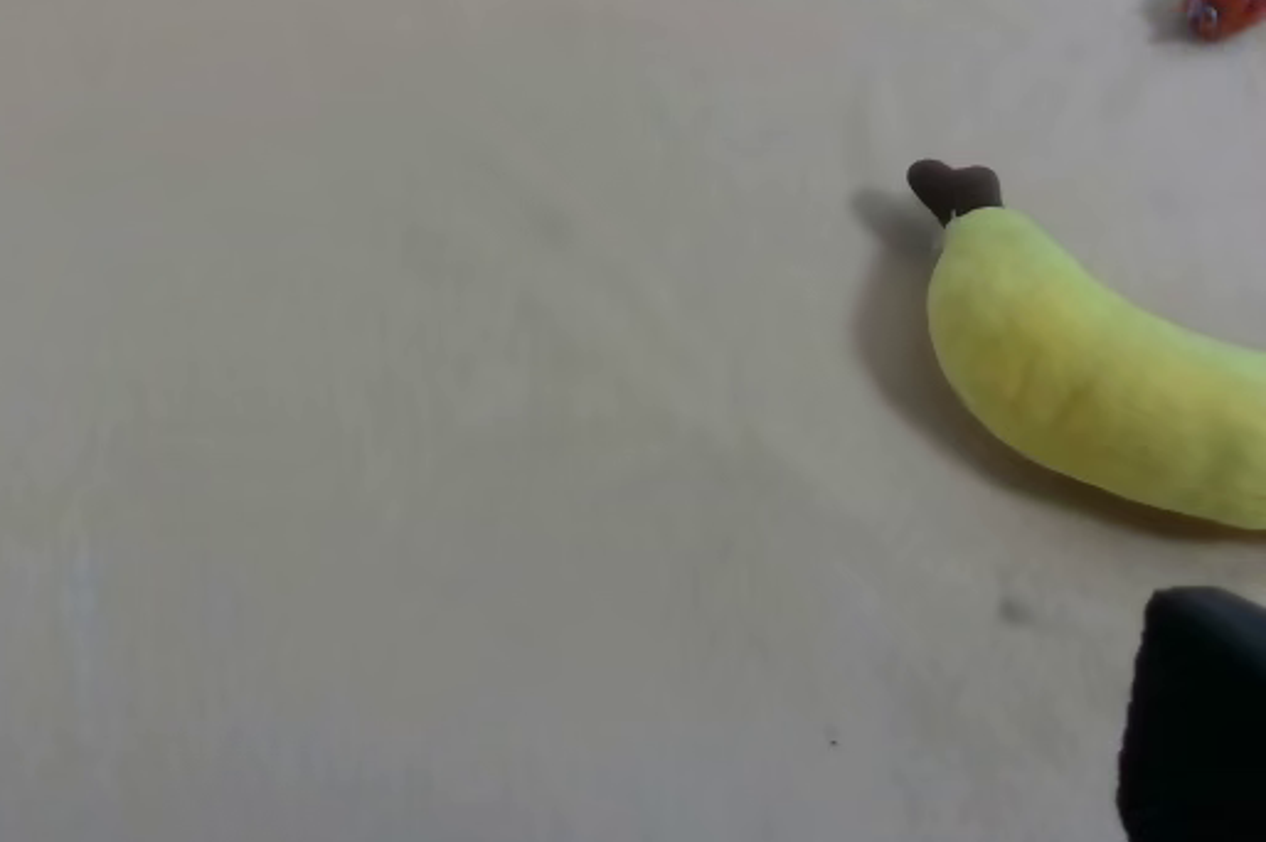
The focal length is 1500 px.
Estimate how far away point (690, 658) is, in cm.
38.7
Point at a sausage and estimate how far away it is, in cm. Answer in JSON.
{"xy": [1225, 3], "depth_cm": 51.7}
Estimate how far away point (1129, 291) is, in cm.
46.4
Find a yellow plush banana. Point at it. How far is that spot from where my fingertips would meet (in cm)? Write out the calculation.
Where the fingertips would meet: pixel (530, 719), depth ≈ 12.0 cm
Yellow plush banana: pixel (1136, 404), depth ≈ 38.8 cm
Ahead = object depth − fingertip depth = 38.8 − 12.0 = 26.8 cm
Right of the fingertips ≈ 16.3 cm
Down from the fingertips ≈ -1.9 cm
Distance = √(ahead² + right² + down²) = √(26.8² + 16.3² + (-1.9)²) = 31.4 cm
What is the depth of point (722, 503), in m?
0.414
